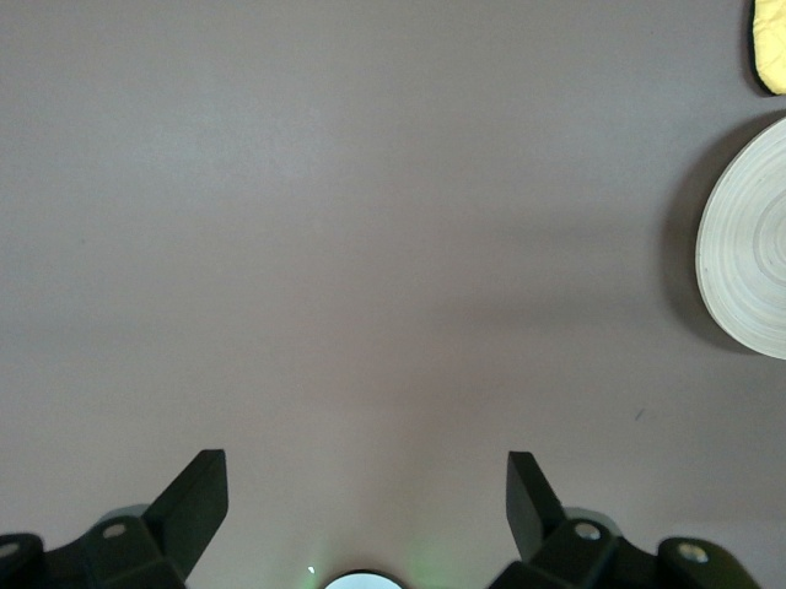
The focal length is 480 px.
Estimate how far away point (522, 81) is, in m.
0.543
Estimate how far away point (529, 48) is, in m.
0.534
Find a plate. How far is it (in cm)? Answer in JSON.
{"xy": [741, 244], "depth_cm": 57.0}
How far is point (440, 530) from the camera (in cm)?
68.7
